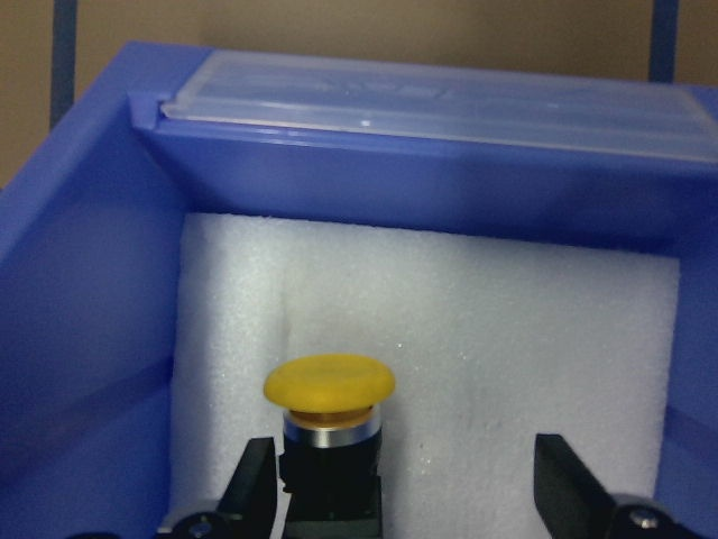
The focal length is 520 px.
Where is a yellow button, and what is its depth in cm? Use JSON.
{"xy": [328, 382], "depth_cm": 14.4}
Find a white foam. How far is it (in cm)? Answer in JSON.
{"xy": [509, 341], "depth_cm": 17.9}
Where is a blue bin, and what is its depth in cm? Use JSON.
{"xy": [572, 162], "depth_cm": 14.4}
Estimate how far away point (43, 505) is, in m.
0.122
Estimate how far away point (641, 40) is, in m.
0.204
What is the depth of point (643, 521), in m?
0.104
